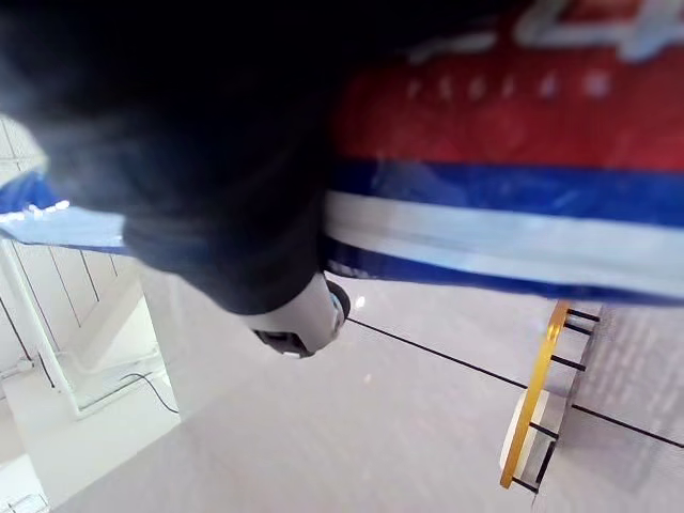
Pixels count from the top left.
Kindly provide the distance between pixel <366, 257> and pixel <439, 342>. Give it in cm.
49.6 centimeters.

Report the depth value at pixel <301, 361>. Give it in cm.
77.3 centimeters.

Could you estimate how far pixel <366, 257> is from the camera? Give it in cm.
7.6 centimeters.

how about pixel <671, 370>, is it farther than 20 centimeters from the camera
Yes.

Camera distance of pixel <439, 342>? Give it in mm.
527 millimeters.

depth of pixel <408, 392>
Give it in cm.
59.9 centimeters.

